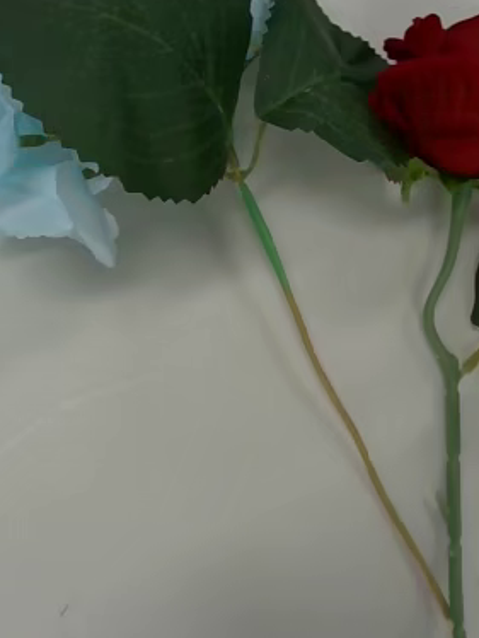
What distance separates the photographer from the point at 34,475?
243mm

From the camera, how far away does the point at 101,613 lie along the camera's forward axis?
0.804 feet

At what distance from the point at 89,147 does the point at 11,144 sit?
0.043 m

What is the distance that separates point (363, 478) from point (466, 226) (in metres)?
0.121

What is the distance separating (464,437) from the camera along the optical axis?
0.292 metres

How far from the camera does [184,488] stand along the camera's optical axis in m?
0.257

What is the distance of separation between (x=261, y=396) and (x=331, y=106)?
0.114 meters

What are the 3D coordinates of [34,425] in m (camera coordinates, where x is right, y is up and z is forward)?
(-0.075, -0.039, 0.244)

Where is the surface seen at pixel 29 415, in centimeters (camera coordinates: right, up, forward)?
(-7.7, -3.5, 24.4)

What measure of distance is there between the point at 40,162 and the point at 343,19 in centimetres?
16.2

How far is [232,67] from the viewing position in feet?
0.699

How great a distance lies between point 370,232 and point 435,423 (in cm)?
8.7

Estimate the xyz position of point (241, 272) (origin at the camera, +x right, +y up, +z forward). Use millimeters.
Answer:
(1, 19, 270)

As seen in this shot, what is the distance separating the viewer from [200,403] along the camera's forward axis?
26.1 centimetres

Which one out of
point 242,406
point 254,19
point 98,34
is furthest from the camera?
point 242,406

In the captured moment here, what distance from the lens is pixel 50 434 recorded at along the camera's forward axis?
0.245 metres

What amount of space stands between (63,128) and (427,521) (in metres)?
0.214

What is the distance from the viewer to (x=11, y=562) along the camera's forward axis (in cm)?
23.8

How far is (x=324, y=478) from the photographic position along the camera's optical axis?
0.273 metres

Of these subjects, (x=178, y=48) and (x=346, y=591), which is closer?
(x=178, y=48)

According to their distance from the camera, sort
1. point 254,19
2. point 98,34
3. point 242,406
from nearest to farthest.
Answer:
1. point 98,34
2. point 254,19
3. point 242,406

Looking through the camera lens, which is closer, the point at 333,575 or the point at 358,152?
the point at 358,152

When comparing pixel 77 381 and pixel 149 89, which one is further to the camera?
pixel 77 381
